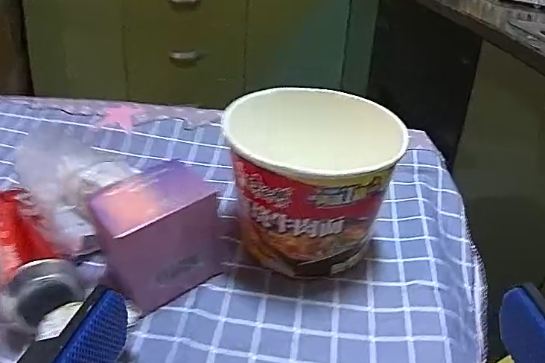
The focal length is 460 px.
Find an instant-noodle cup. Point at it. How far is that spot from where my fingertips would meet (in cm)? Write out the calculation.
Where the fingertips would meet: pixel (311, 293), depth ≈ 12.9 cm
Instant-noodle cup: pixel (312, 189), depth ≈ 28.7 cm
Forward = object depth - fingertip depth = 28.7 - 12.9 = 15.8 cm
Right of the fingertips ≈ 0.2 cm
Down from the fingertips ≈ -2.2 cm
Total distance = √(forward² + right² + down²) = √(15.8² + 0.2² + (-2.2)²) = 16.0 cm
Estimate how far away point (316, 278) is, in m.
0.329
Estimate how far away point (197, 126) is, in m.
0.480
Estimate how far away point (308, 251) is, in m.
0.323
